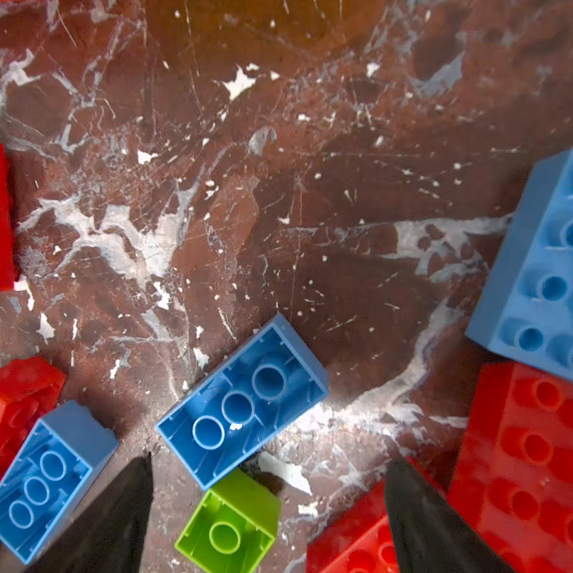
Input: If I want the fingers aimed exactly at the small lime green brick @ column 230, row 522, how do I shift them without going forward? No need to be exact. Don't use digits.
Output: one centimetre left, five centimetres down
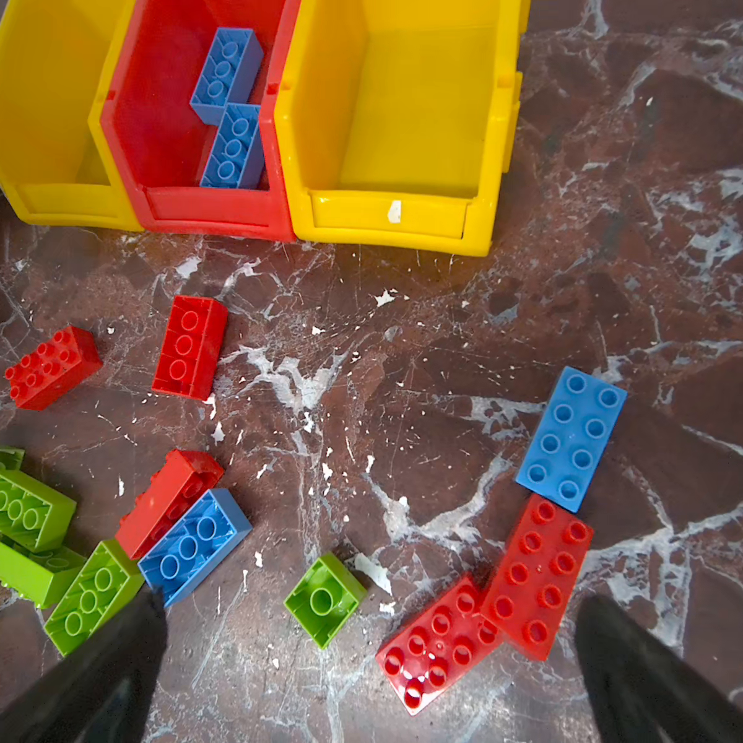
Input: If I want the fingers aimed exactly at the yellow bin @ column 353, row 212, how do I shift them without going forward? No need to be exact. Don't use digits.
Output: zero centimetres left, six centimetres up
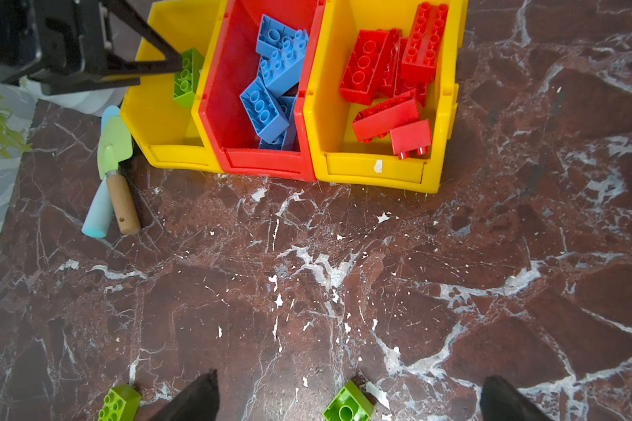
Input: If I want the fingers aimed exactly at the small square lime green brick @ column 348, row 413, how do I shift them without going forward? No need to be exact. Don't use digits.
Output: one centimetre right, fifteen centimetres down
